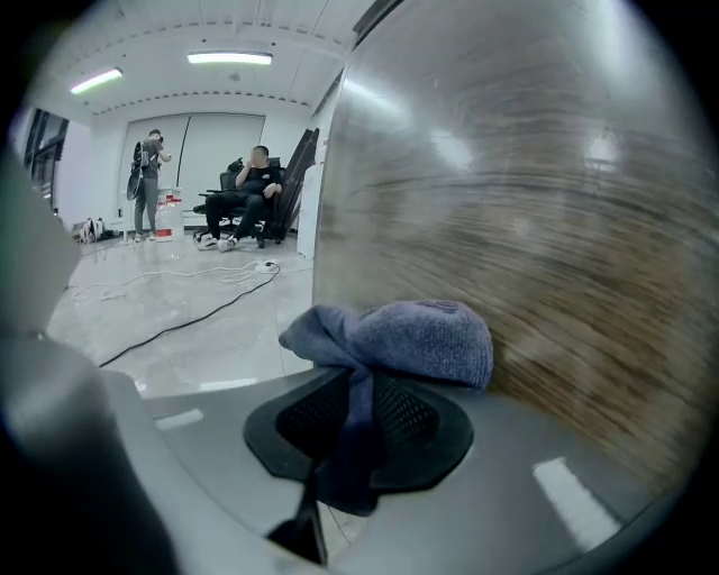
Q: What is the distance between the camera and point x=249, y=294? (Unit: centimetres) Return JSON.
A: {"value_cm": 67.3}
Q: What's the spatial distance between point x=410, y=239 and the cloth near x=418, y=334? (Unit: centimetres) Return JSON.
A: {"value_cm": 5.0}
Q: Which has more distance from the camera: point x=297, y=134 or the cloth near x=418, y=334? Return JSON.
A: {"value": "point x=297, y=134"}
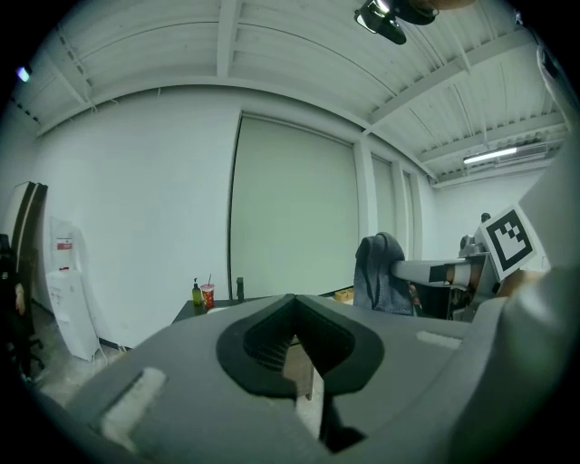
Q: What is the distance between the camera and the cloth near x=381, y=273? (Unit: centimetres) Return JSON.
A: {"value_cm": 16.5}
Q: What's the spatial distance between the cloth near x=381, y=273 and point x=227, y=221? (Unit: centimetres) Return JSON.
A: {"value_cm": 108.8}
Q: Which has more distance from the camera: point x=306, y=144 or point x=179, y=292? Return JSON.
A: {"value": "point x=306, y=144"}
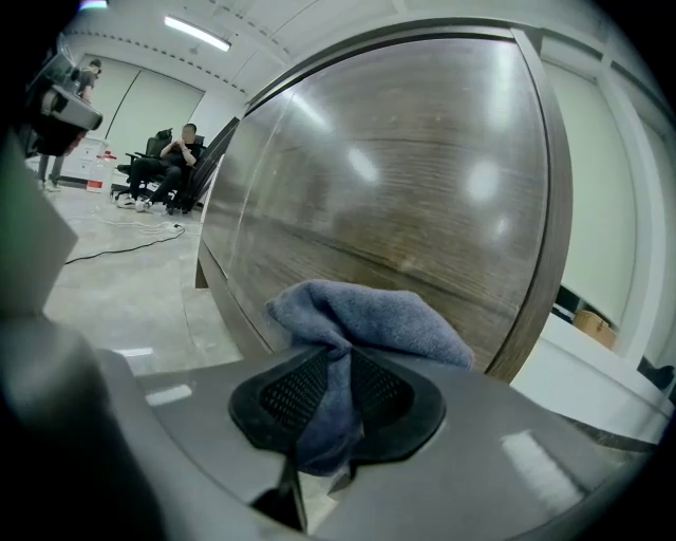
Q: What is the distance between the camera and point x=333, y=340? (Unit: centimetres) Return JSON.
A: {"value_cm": 9.6}
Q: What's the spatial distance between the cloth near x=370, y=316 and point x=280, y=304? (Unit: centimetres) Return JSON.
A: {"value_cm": 6.5}
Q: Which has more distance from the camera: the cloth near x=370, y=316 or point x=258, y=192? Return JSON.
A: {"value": "point x=258, y=192"}
